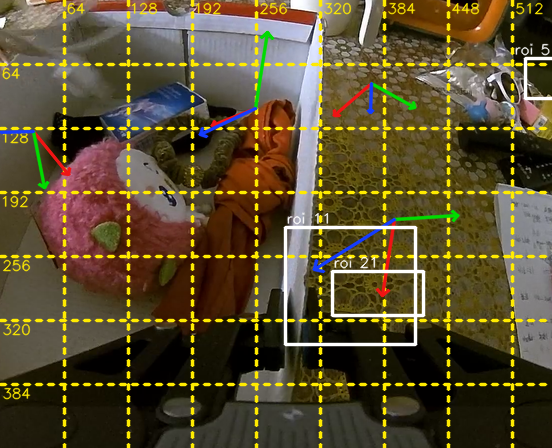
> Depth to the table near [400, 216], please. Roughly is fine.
28 cm
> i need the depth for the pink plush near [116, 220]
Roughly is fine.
18 cm
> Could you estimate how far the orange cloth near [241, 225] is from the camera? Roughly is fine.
23 cm
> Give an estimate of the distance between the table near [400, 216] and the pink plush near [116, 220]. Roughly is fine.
21 cm
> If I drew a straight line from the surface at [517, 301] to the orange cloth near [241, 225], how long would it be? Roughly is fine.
22 cm
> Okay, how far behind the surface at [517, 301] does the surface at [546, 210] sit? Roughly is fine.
4 cm
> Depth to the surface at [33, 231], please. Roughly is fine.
24 cm
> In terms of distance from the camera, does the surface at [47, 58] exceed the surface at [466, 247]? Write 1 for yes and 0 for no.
0
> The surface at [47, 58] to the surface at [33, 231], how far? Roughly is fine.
13 cm
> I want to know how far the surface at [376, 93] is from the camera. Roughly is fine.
36 cm
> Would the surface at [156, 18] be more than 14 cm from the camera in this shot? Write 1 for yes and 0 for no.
1
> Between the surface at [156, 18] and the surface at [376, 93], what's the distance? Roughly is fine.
23 cm
